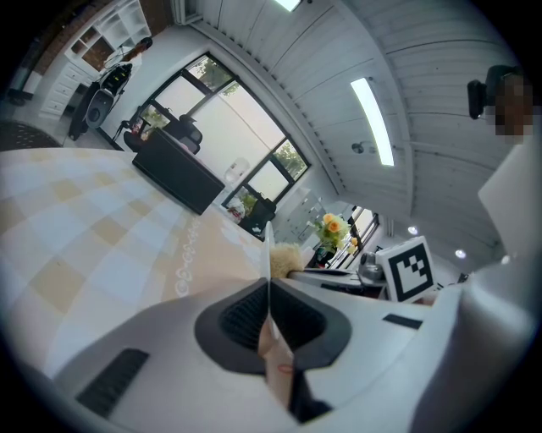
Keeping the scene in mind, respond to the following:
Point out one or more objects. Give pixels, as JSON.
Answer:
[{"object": "white plate", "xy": [266, 254]}]

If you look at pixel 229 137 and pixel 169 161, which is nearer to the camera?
pixel 169 161

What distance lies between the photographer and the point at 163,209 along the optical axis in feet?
0.602

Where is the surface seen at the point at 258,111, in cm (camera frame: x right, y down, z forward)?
(-22.7, -216.9, 220.2)

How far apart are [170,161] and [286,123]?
2828 millimetres

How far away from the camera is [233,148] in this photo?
7.521ft

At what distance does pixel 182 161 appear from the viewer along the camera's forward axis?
0.754 ft

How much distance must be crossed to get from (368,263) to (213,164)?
266.1cm

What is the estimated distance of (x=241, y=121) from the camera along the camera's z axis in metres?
2.170

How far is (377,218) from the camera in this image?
346.3 centimetres

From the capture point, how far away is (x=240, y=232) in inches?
16.66

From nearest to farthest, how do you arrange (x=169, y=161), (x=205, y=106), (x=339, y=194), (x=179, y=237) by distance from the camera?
(x=179, y=237) → (x=169, y=161) → (x=205, y=106) → (x=339, y=194)

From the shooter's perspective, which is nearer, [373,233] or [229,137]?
[229,137]

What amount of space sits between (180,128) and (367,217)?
16.304ft

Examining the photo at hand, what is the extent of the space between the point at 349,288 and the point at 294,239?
2.588 m

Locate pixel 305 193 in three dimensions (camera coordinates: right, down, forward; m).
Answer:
(0.708, -0.454, 2.476)

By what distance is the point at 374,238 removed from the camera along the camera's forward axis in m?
3.445

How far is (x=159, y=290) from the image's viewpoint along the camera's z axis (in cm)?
8.1
